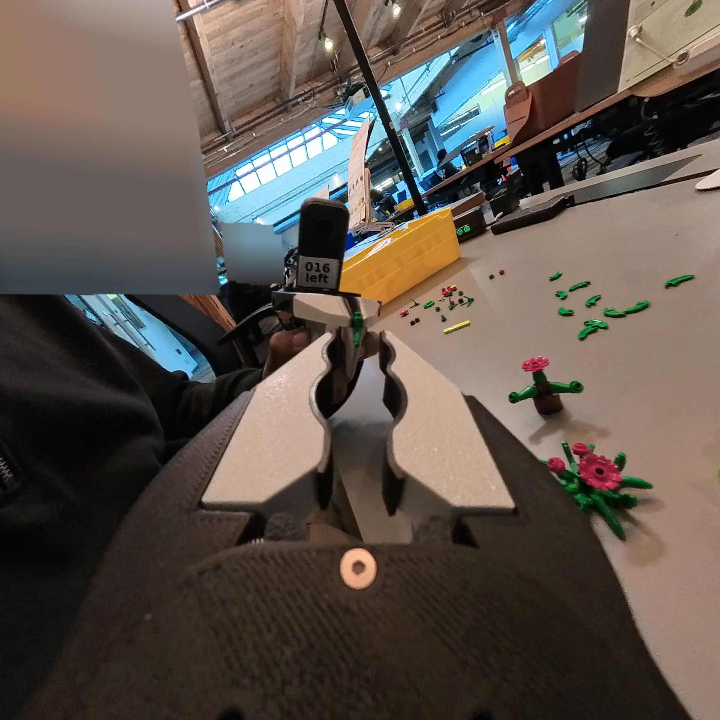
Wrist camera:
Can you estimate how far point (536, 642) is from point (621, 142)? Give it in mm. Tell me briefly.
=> Estimated: 2442 millimeters.
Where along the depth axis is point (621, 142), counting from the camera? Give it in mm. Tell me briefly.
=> Close to 1637 millimeters.
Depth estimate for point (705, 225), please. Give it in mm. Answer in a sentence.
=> The camera is 294 millimeters from point (705, 225).
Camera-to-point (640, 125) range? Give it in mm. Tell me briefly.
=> Around 1447 millimeters.
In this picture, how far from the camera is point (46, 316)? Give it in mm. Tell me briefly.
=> Depth: 254 millimeters.
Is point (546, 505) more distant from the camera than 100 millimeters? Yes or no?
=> No.
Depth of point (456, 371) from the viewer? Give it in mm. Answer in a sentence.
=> The depth is 295 millimeters.
